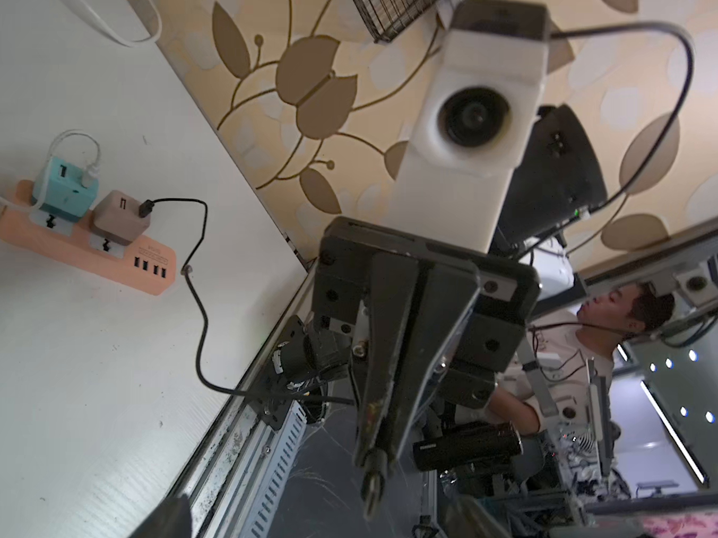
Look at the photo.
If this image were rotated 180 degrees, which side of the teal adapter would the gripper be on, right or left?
Left
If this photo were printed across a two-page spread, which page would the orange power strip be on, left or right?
Left
